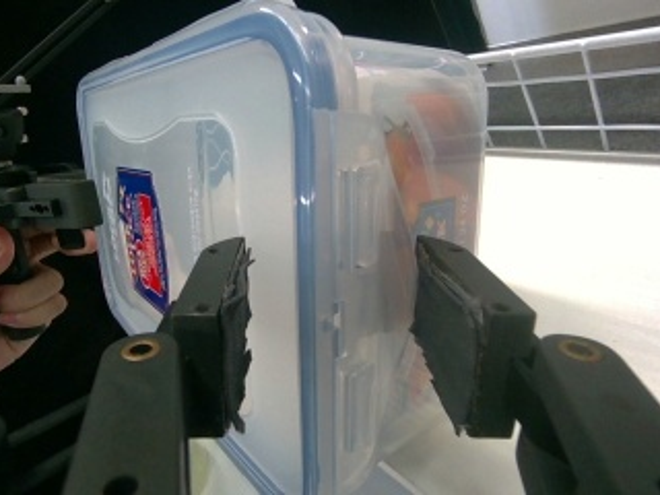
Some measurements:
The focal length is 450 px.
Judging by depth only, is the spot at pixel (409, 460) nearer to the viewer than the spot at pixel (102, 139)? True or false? False.
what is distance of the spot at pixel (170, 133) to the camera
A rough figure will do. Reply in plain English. The camera is 0.16 meters from the spot at pixel (170, 133).
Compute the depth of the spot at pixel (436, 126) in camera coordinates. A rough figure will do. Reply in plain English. It's about 0.11 meters away.
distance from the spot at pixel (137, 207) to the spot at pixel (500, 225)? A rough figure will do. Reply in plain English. ~0.36 meters
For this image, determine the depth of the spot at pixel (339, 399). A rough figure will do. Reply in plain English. About 0.10 meters.
